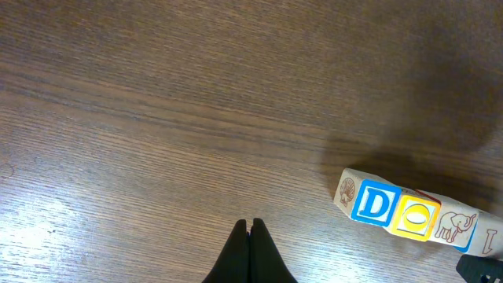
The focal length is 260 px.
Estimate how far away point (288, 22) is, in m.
0.18
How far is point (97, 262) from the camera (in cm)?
19.8
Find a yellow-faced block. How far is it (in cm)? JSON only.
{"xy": [414, 217], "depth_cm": 17.7}
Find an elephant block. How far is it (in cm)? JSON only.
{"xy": [458, 215], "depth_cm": 18.0}
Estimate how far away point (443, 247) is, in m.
0.22
